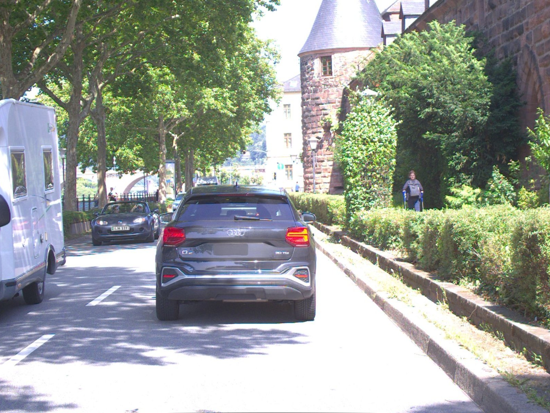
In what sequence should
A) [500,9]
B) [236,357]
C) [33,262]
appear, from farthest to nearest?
1. [500,9]
2. [33,262]
3. [236,357]

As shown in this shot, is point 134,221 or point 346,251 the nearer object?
point 346,251

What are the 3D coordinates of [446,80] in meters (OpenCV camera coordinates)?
(5.31, -3.85, 36.46)

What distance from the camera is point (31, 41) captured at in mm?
52315

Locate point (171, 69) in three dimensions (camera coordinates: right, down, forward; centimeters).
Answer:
(-636, -838, 7234)

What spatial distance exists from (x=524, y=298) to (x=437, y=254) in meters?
5.17

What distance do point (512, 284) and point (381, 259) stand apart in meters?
9.97

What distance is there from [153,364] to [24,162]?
14.5 ft

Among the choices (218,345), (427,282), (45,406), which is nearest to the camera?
(45,406)

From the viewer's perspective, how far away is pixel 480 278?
44.3ft

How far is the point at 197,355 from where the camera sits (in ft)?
34.9

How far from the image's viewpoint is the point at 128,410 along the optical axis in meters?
8.10

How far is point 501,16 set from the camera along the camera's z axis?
4004 centimetres

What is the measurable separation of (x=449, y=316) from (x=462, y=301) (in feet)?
0.70

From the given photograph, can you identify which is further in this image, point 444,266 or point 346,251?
point 346,251

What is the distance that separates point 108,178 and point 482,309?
54.6 metres

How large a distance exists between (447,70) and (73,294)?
2279 centimetres

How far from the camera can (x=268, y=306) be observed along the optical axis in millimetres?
12487

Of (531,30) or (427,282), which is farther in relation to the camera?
(531,30)

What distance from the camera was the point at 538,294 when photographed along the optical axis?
9.80 meters

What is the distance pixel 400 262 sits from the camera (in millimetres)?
17826

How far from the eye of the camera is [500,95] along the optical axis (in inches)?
1381

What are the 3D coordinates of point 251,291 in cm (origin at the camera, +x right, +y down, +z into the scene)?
(-25, 88, 1226)
